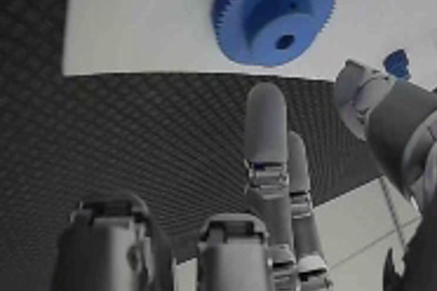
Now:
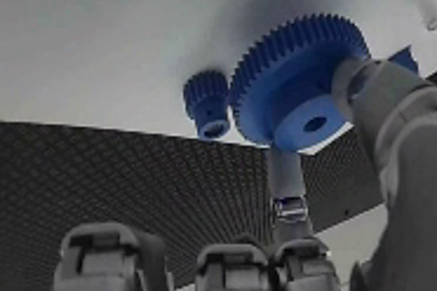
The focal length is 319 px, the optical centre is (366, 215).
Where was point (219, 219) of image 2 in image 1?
[350, 148]
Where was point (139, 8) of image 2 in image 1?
[381, 25]
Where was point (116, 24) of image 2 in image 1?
[368, 33]
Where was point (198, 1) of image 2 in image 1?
[406, 21]
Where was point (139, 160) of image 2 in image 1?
[332, 103]
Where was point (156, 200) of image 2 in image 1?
[324, 132]
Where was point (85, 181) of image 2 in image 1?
[297, 119]
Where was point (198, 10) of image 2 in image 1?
[404, 24]
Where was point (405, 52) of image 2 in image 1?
out of view
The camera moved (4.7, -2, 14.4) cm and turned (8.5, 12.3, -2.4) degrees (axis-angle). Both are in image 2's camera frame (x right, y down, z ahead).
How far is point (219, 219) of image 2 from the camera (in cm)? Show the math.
Same point in image 1: (350, 148)
Lens distortion: too large to triangulate
Estimated depth ≈ 38.2 cm
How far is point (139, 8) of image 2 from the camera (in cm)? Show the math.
Same point in image 1: (381, 25)
Lens distortion: too large to triangulate
Estimated depth ≈ 8.8 cm
